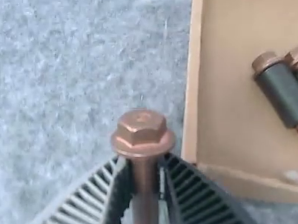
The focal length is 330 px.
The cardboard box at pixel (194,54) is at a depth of 16.3 centimeters.
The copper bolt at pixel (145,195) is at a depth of 11.7 centimeters.
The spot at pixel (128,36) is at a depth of 22.6 centimeters.
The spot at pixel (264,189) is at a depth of 14.2 centimeters.
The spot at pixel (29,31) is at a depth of 23.0 centimeters.
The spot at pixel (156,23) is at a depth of 23.0 centimeters.
